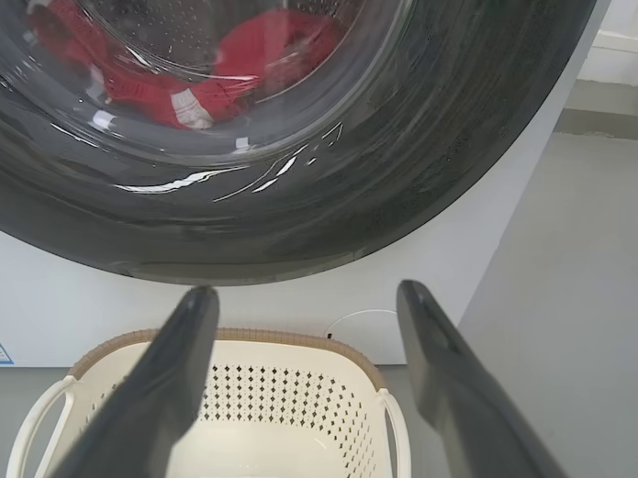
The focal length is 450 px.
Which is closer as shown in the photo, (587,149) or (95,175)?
(95,175)

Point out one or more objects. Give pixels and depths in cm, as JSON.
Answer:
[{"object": "washing machine door", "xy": [470, 127], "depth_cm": 33.1}]

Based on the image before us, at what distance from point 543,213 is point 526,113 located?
2.252 feet

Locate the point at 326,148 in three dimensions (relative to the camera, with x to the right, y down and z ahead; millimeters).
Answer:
(6, -72, 362)

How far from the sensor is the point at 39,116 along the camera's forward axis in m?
0.34

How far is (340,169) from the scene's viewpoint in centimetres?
36.2

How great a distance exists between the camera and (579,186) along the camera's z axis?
3.373 ft

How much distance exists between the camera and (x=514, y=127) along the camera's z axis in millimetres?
324

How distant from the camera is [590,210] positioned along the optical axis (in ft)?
3.14

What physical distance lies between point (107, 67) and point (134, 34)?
3.3cm

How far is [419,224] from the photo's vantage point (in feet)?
1.23

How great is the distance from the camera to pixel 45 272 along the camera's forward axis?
0.41 metres

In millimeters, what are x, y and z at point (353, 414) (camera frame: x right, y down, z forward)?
(36, 182, 458)

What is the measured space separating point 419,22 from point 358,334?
341 millimetres

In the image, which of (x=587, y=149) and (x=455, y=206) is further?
(x=587, y=149)

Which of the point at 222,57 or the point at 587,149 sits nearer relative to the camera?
the point at 222,57

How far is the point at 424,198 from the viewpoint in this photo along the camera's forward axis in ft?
1.19

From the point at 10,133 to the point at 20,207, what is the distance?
0.181 ft
